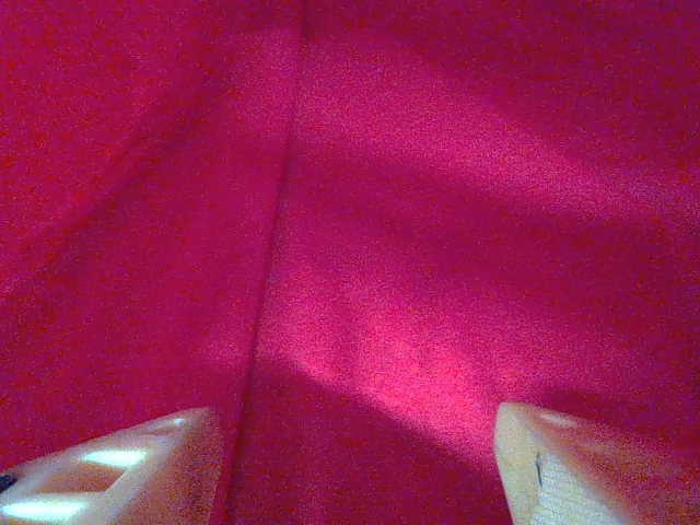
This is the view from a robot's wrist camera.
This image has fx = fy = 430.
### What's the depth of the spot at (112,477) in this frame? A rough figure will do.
7 centimetres

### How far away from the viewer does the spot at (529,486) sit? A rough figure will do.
8 centimetres

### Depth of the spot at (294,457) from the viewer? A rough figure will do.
12 centimetres

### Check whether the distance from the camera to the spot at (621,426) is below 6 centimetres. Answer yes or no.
no

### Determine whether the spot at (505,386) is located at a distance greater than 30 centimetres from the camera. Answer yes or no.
no

